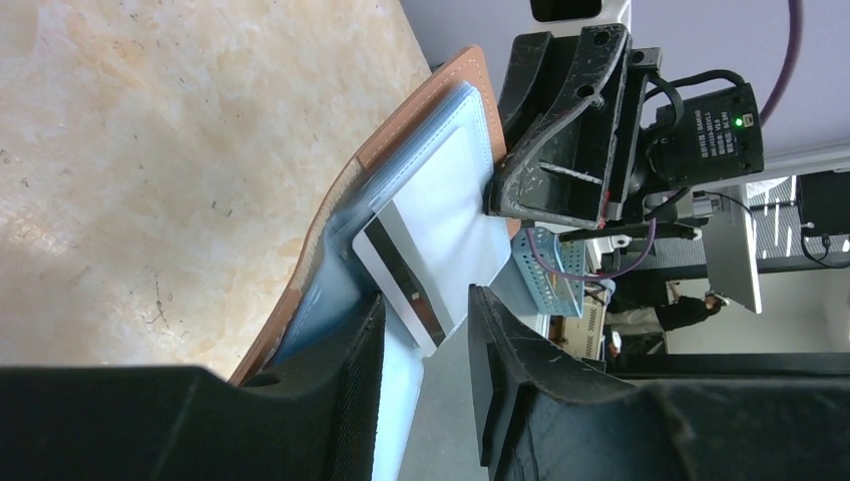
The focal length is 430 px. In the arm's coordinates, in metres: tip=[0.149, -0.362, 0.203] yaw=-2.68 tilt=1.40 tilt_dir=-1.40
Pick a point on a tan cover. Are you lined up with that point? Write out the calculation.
Tan cover: at (464, 69)
Spot straight below the gripper: (141, 335)
Offset right in the image ≈ -0.021 m, after correcting for the viewing angle (in raw pixels, the point is right of the landing spot)
Offset up in the image ≈ 0.070 m
Image right, in the arm's axes = (cos(yaw), sin(yaw)) = (cos(-2.68), sin(-2.68)) = (-0.895, -0.445)
Image up, in the arm's axes = (-sin(yaw), cos(yaw)) = (0.445, -0.895)
Move = offset right × image right + offset up × image up = -0.021 × (-0.895, -0.445) + 0.070 × (0.445, -0.895) = (0.050, -0.053) m
Goal = tip + move = (0.149, -0.362) + (0.050, -0.053) = (0.199, -0.415) m
Distance to move = √(0.050² + (-0.053)²) = 0.073 m
Lined up (within 0.02 m)? 0.073 ≥ 0.02, so no
